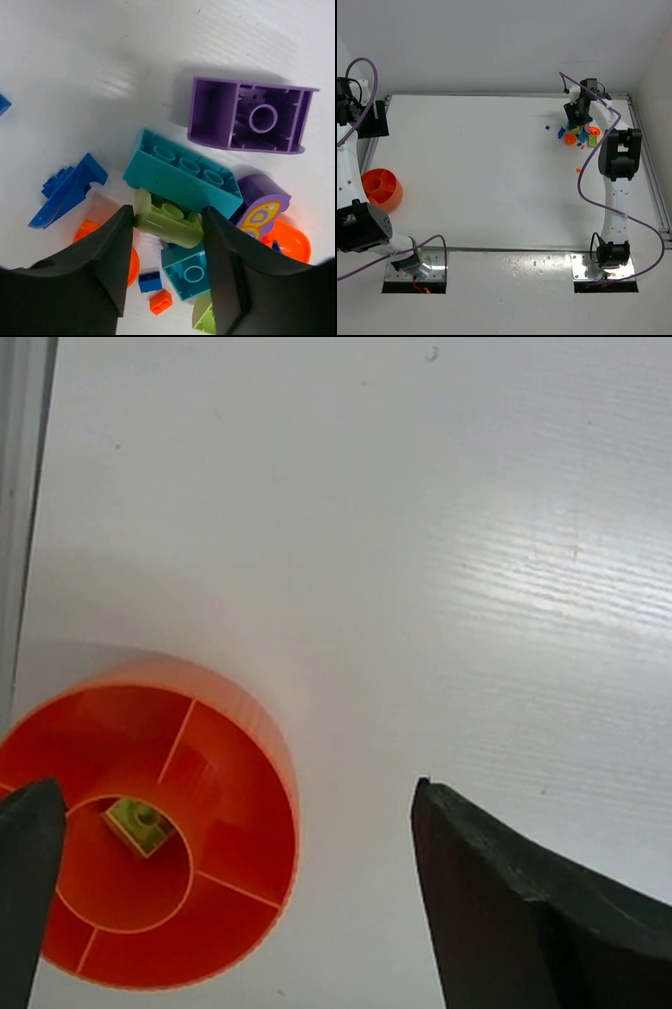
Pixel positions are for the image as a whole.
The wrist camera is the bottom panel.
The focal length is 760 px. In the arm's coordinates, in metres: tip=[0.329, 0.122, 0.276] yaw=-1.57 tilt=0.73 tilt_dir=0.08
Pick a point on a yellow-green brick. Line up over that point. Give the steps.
Yellow-green brick: at (140, 824)
Going straight down, the gripper lands at: (288, 668)
Gap right in the picture ≈ -0.071 m
Gap up in the picture ≈ -0.071 m
Picture right, in the arm's axes = (cos(yaw), sin(yaw)) = (cos(-1.57), sin(-1.57)) = (0.001, -1.000)
Picture up, in the arm's axes = (-sin(yaw), cos(yaw)) = (1.000, 0.001)
Move = gap right × picture right + gap up × picture up = -0.071 × (0.001, -1.000) + (-0.071) × (1.000, 0.001) = (-0.071, 0.071) m
Target = tip + move = (0.329, 0.122) + (-0.071, 0.071) = (0.258, 0.193) m
Length of the move = √((-0.071)² + 0.071²) = 0.100 m
Lined up before moving (within 0.02 m)? 0.100 ≥ 0.02, so no
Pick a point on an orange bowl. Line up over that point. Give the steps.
Orange bowl: at (261, 799)
Going straight down, the gripper lands at: (288, 668)
Gap right in the picture ≈ -0.013 m
Gap up in the picture ≈ -0.066 m
Picture right, in the arm's axes = (cos(yaw), sin(yaw)) = (cos(-1.57), sin(-1.57)) = (0.001, -1.000)
Picture up, in the arm's axes = (-sin(yaw), cos(yaw)) = (1.000, 0.001)
Move = gap right × picture right + gap up × picture up = -0.013 × (0.001, -1.000) + (-0.066) × (1.000, 0.001) = (-0.066, 0.013) m
Target = tip + move = (0.329, 0.122) + (-0.066, 0.013) = (0.263, 0.135) m
Length of the move = √((-0.066)² + 0.013²) = 0.067 m
Lined up before moving (within 0.02 m)? 0.067 ≥ 0.02, so no
